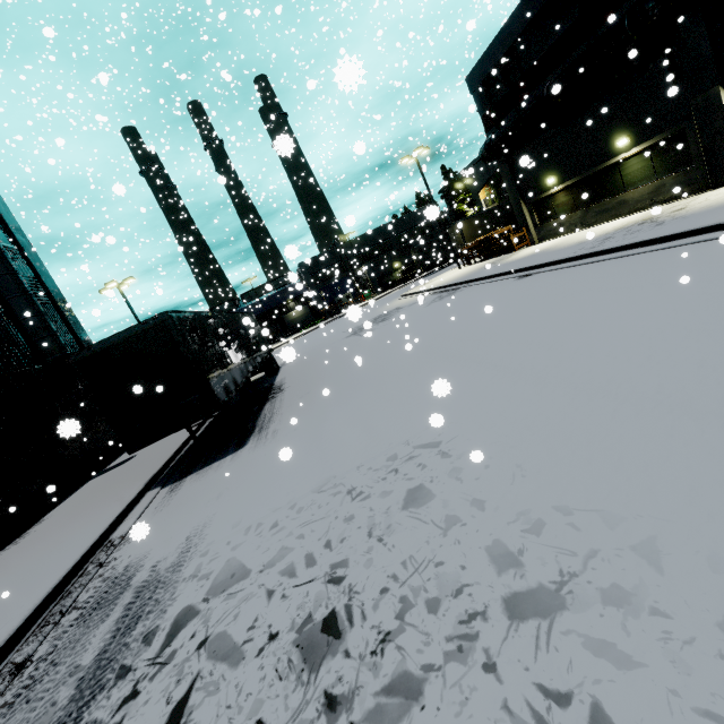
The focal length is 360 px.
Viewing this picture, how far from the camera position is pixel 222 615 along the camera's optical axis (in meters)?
3.85

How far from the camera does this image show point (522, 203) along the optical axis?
22.9 meters

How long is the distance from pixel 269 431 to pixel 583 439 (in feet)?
26.3

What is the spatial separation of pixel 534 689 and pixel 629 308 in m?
6.87

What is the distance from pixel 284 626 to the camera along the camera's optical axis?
3.34 meters

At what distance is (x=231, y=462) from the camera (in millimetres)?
8992

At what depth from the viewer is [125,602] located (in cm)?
501

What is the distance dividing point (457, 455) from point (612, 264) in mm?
9295

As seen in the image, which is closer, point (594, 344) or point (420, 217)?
point (594, 344)

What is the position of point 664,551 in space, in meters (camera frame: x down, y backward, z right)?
(1.30, -2.47, 2.07)

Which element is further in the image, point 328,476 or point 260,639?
point 328,476

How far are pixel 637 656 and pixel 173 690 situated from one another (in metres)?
3.65

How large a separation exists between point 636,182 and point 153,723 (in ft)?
73.0

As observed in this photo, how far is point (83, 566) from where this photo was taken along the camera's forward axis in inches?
262

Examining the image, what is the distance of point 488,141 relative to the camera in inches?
847

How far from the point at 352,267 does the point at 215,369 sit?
174 ft

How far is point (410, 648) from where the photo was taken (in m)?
2.62

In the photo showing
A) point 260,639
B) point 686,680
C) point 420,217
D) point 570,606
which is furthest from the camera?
point 420,217

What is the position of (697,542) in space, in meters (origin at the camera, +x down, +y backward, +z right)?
(1.21, -2.43, 2.25)

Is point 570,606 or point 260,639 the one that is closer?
point 570,606

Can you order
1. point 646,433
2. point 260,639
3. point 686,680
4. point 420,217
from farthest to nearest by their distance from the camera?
point 420,217 > point 646,433 > point 260,639 > point 686,680

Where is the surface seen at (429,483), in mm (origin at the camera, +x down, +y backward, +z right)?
(1483, -4414, 821)

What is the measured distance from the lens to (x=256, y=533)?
17.0ft
